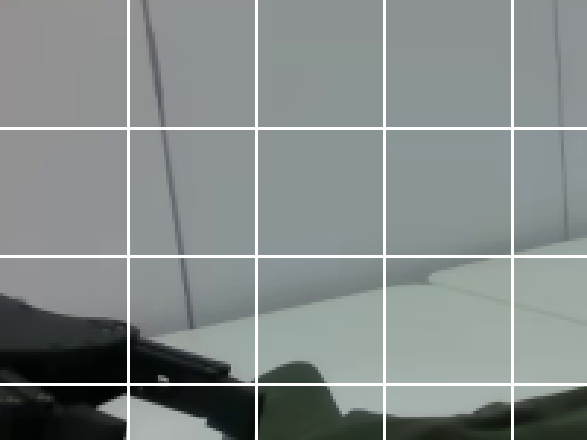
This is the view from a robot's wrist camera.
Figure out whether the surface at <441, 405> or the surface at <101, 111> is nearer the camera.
That's the surface at <441, 405>.
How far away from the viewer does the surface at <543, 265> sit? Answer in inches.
The depth is 36.0 inches.
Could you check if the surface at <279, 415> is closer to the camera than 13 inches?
no
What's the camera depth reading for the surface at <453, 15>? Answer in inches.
The camera is 36.3 inches from the surface at <453, 15>.
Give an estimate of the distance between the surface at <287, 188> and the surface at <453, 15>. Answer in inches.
Estimated: 8.3 inches.
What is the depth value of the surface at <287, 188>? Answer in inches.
That's 34.4 inches.
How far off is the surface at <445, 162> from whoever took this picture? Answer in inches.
Close to 37.0 inches.
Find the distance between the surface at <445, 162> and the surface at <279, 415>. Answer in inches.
I get 15.9 inches.
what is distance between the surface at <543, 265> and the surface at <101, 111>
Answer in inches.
Roughly 15.2 inches.
